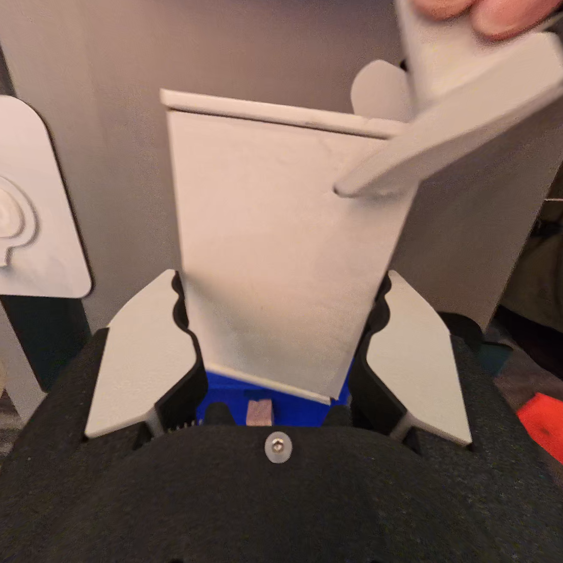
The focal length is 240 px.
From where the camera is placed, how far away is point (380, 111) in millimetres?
132

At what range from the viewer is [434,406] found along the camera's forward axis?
61 millimetres

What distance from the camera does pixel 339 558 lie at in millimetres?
37

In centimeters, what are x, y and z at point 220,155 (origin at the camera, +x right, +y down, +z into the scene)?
(-2.5, -5.1, 9.5)

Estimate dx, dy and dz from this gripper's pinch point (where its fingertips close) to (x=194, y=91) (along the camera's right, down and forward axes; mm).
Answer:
(-87, -183, 94)

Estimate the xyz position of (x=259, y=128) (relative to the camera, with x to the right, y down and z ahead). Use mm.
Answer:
(-8, -57, 89)

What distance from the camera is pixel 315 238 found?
0.105 meters

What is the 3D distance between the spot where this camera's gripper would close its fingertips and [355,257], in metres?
0.051

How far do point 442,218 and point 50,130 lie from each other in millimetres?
449

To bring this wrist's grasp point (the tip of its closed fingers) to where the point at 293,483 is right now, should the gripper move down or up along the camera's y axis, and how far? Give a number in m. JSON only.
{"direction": "down", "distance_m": 0.046}

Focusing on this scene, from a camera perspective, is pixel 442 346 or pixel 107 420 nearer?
pixel 107 420

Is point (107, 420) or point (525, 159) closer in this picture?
point (107, 420)

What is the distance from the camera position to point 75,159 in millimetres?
263

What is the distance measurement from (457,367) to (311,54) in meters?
0.288

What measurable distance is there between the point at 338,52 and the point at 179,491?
12.67 inches

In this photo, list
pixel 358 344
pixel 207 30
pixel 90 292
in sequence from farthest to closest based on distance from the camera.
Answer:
pixel 90 292
pixel 207 30
pixel 358 344

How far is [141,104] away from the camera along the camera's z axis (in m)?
0.243

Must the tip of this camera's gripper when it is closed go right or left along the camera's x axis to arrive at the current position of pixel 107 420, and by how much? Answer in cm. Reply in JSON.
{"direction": "left", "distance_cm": 4.1}

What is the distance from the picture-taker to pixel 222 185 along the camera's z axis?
101 millimetres

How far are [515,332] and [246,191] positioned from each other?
763mm

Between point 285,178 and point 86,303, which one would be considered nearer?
point 285,178

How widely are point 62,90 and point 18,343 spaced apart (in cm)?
36.4

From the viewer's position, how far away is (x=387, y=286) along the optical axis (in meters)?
0.110

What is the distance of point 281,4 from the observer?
0.212 meters

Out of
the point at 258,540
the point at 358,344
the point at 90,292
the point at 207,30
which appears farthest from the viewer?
the point at 90,292

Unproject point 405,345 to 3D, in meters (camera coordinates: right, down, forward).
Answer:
(0.041, 0.021, 0.079)

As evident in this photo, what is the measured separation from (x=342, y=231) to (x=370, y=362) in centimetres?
5.5
